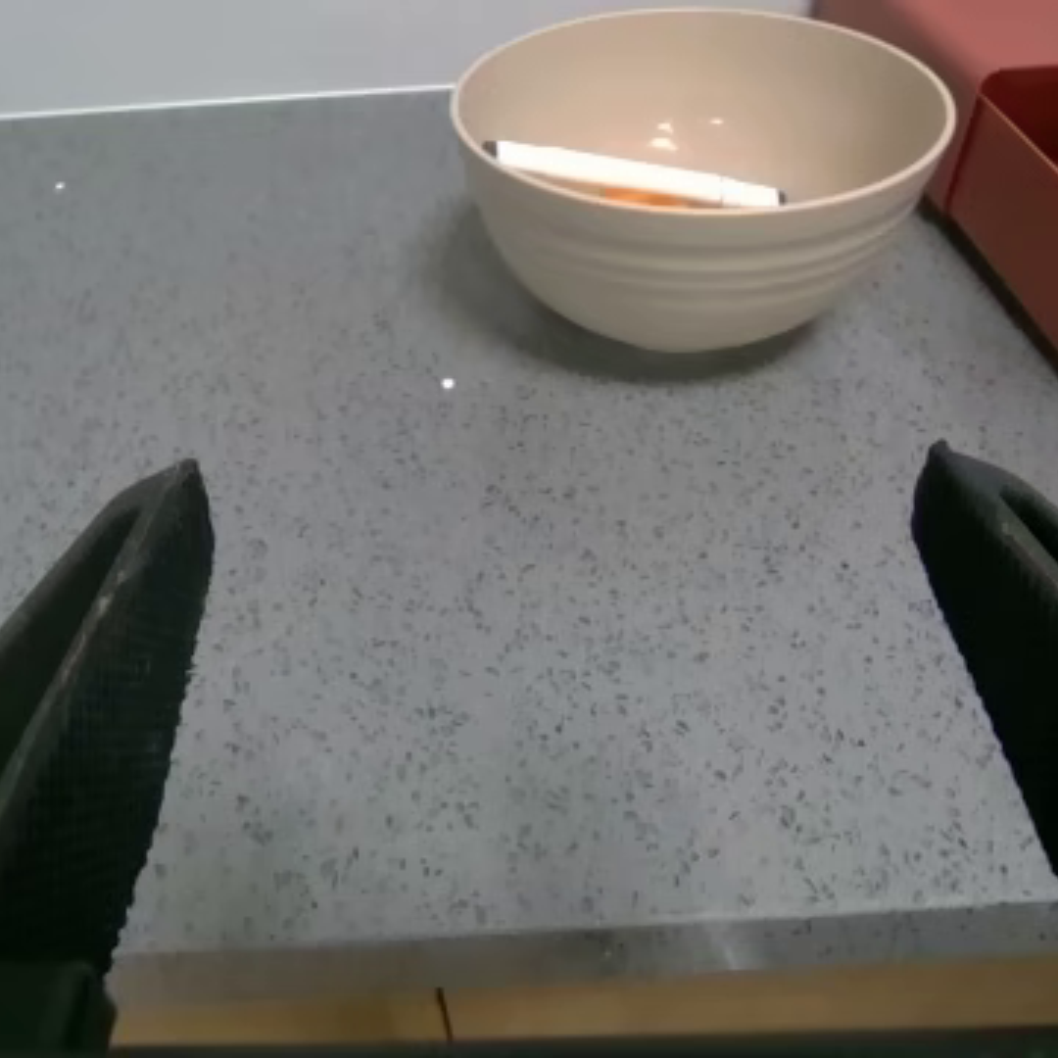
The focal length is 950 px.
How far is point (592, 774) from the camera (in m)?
0.281
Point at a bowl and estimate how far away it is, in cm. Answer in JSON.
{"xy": [777, 101], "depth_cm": 44.4}
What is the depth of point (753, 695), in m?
0.297
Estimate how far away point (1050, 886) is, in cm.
25.3
